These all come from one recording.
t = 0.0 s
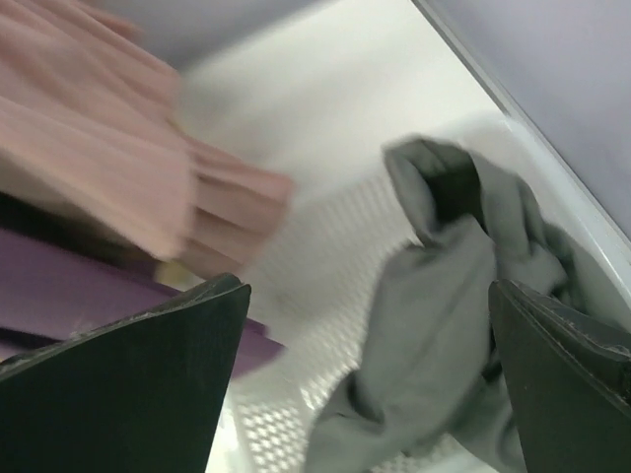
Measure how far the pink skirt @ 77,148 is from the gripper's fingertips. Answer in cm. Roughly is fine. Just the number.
15
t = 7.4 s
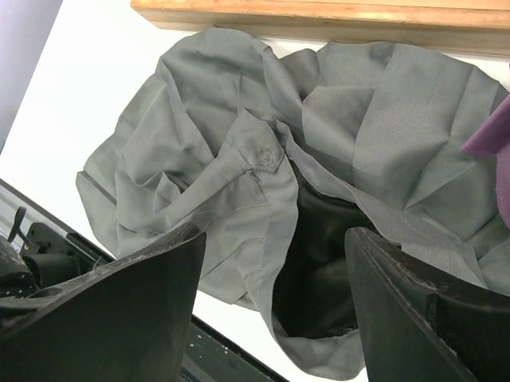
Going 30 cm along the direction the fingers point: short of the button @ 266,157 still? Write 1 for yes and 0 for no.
0
